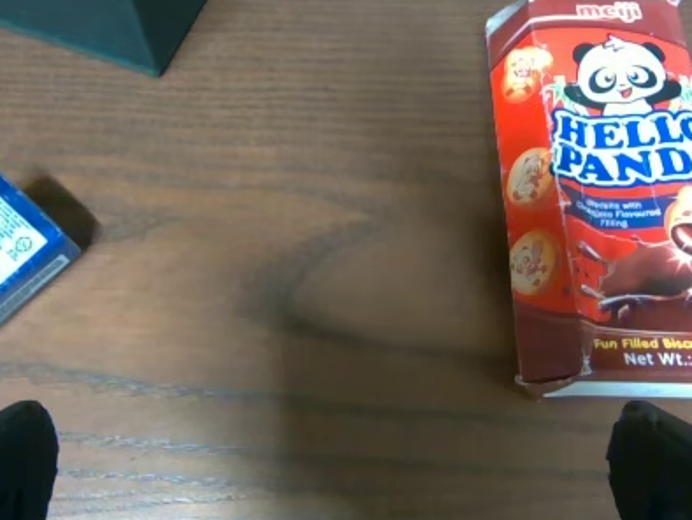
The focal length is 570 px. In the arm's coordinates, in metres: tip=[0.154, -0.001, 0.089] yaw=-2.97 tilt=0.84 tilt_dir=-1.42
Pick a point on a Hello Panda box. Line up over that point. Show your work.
Hello Panda box: at (638, 325)
Going straight down, the gripper lands at: (322, 466)
Error right in the picture: about 0.093 m
Error up in the picture: about 0.038 m
Picture right, in the arm's axes = (cos(yaw), sin(yaw)) = (cos(-2.97), sin(-2.97)) = (-0.985, -0.171)
Picture up, in the arm's axes = (-sin(yaw), cos(yaw)) = (0.171, -0.985)
Move = error right * picture right + error up * picture up = 0.093 * (-0.985, -0.171) + 0.038 * (0.171, -0.985) = (-0.085, -0.053) m
Target = tip + move = (0.154, -0.001) + (-0.085, -0.053) = (0.069, -0.054) m
Distance to move = sqrt((-0.085)^2 + (-0.053)^2) = 0.100 m
Lined up before moving (within 0.02 m)? 0.100 >= 0.02, so no
